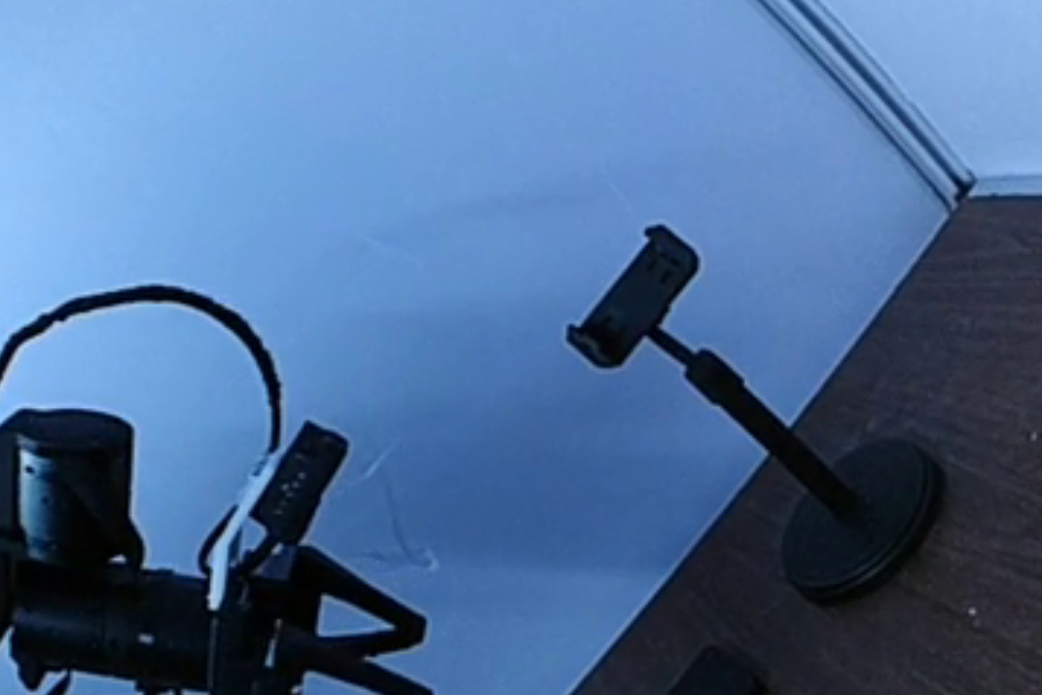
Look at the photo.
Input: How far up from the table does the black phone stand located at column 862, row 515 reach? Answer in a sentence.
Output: It's 21.2 cm tall.
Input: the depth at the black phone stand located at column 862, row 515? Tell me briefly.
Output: Maybe 55.2 cm.
